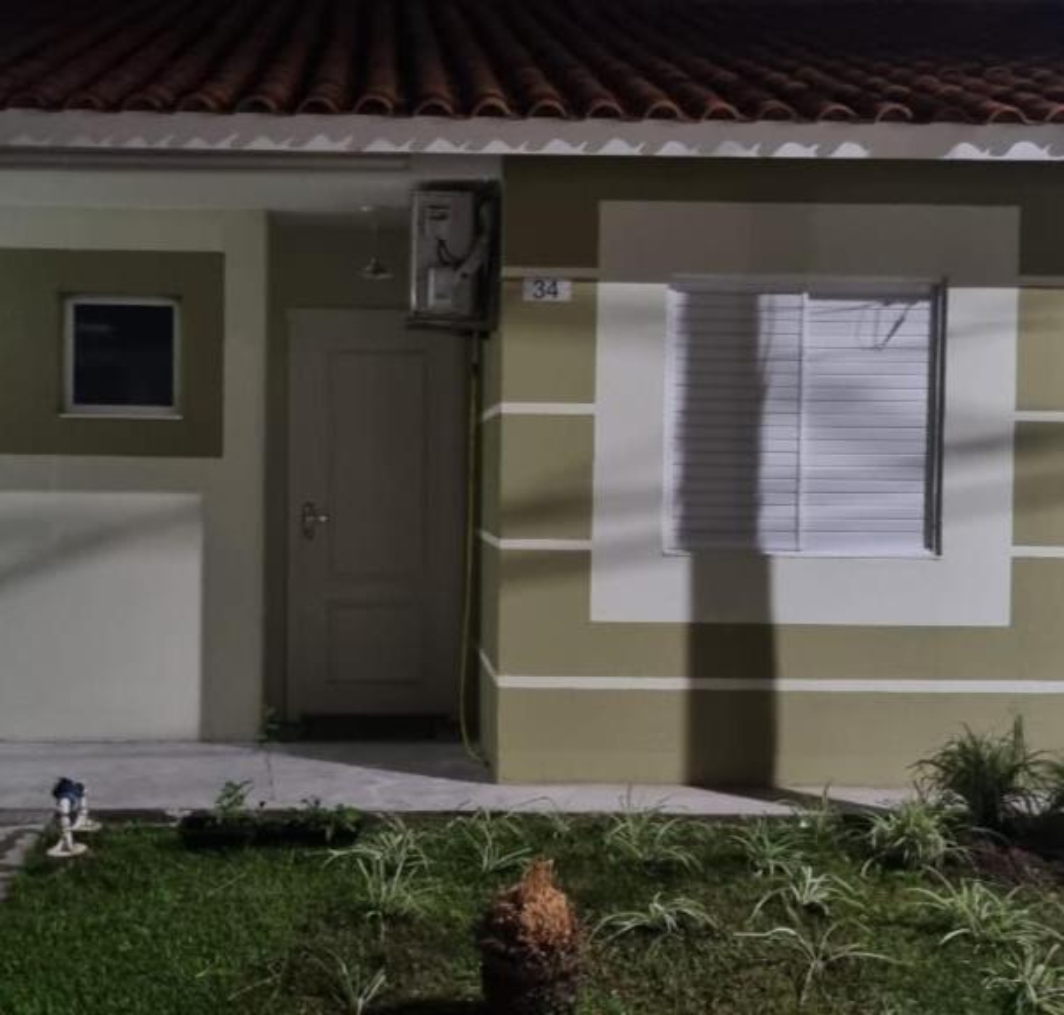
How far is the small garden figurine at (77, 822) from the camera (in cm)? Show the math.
Opposite edges: (73, 779), (68, 857)
True span: about 32.6 cm
Span in the image = sqrt((73 - 68)^2 + (857 - 779)^2) = 78 px
Focal length: about 1520 px
Depth = focal length * true span / span in the image = 1520 * 32.6 / 78 = 635.3 cm
